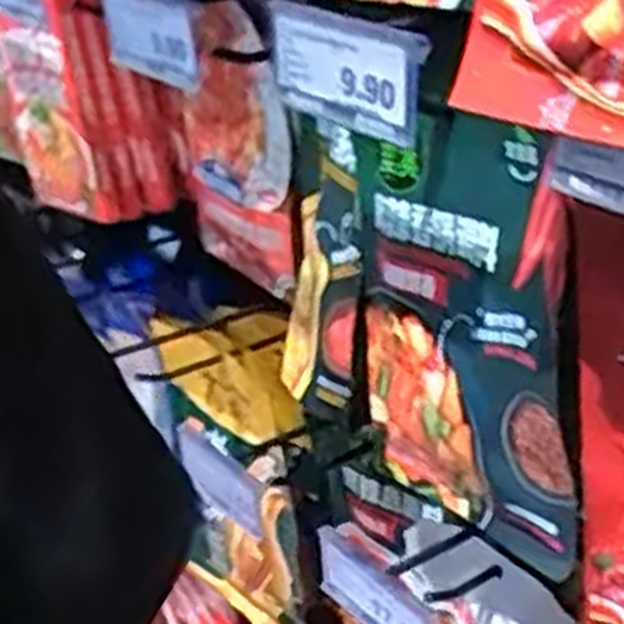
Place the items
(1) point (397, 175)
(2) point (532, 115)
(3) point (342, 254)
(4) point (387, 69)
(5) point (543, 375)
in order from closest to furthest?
(2) point (532, 115)
(4) point (387, 69)
(5) point (543, 375)
(1) point (397, 175)
(3) point (342, 254)

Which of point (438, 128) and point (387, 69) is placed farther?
point (438, 128)

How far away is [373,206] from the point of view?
59.0cm

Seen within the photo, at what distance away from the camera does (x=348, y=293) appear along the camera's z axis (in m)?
0.689

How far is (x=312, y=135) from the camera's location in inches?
30.64

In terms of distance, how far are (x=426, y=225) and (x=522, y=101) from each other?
0.583ft

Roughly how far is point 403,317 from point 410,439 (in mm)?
76

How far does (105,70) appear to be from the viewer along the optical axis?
2.870 feet

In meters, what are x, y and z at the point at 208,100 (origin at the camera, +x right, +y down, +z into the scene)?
(-0.078, -0.159, 0.846)

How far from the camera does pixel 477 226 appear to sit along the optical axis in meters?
0.520

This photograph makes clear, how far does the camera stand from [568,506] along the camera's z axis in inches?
20.39

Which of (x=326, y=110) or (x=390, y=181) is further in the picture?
(x=390, y=181)

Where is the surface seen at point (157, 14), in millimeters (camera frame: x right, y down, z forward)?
(-79, -153, 584)

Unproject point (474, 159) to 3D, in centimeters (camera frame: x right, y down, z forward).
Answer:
(7.5, -7.0, 50.6)

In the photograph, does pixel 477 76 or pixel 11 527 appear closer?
pixel 11 527

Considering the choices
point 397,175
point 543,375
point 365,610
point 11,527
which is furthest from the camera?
point 365,610

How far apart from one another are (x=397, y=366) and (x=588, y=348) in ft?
0.493

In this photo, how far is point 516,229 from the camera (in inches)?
19.46

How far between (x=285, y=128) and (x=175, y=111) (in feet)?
0.527

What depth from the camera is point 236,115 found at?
2.680 ft

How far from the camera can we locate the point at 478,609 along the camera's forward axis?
0.708 metres

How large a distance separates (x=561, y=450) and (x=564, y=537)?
0.050 meters

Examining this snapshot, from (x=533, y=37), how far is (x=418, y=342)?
234 millimetres
